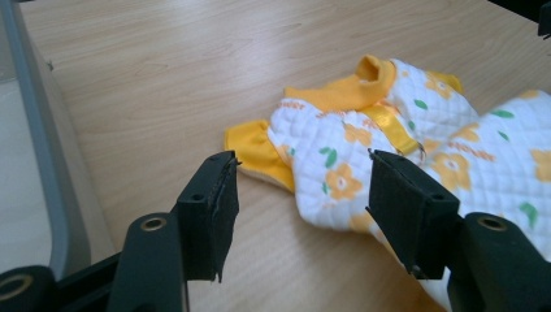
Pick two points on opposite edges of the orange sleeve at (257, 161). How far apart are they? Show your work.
Actual span ≈ 2.9 cm
Edge pixels: (240, 170), (276, 153)
Apparent span = √((276 − 240)² + (170 − 153)²) = 40 px
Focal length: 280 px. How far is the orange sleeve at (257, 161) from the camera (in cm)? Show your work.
Depth = focal length × actual span ÷ apparent span = 280 × 2.9 ÷ 40 = 20.3 cm
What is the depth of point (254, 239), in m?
0.18
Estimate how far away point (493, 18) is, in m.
0.40
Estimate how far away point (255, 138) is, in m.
0.22
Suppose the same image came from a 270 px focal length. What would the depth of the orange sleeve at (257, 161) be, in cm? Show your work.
Depth = focal length × actual span ÷ apparent span = 270 × 2.9 ÷ 40 = 19.6 cm
